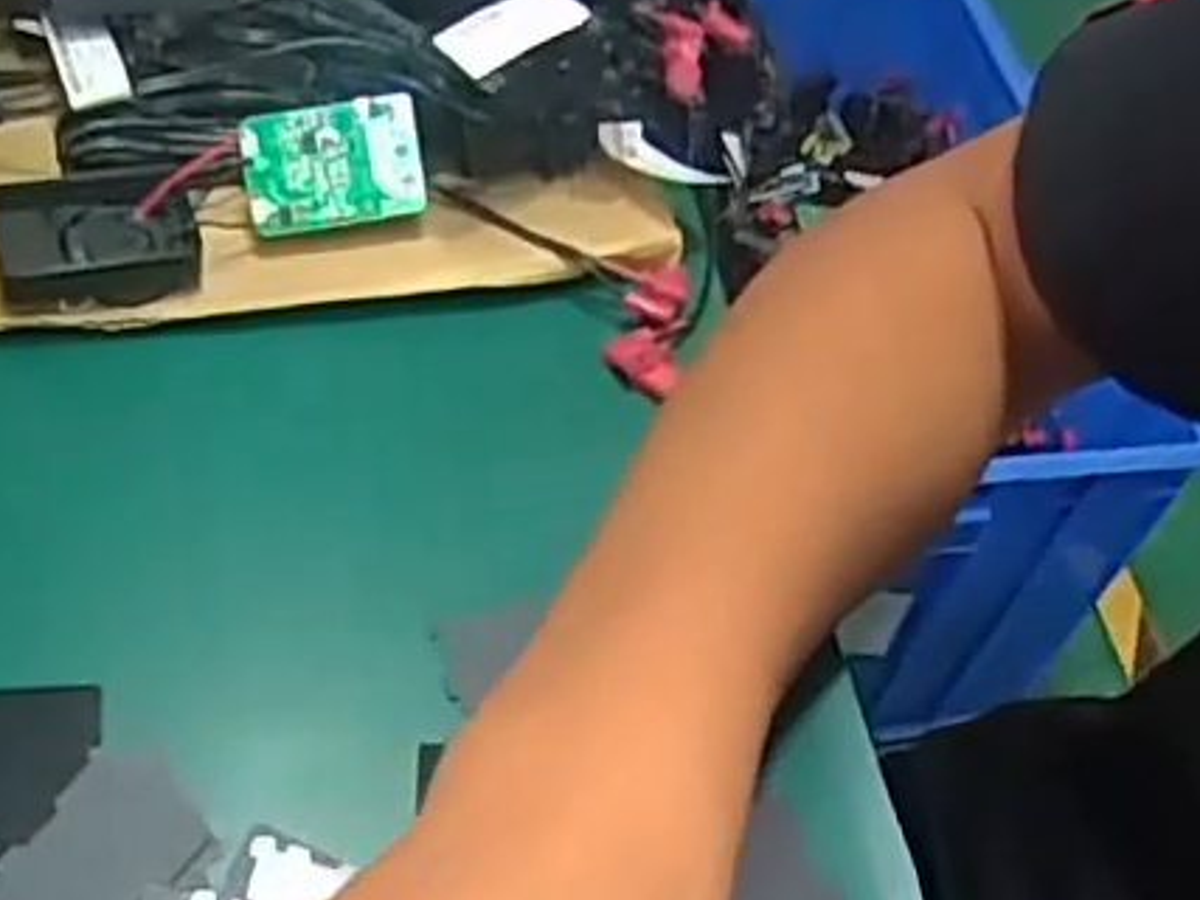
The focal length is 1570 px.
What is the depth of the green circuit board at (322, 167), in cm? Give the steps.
Edges: (241, 181), (422, 152)
True size ≈ 5.5 cm
Apparent size = √((422 − 241)² + (181 − 152)²) = 183 px
Depth = focal length × true size ÷ apparent size = 1570 × 5.5 ÷ 183 = 47.2 cm
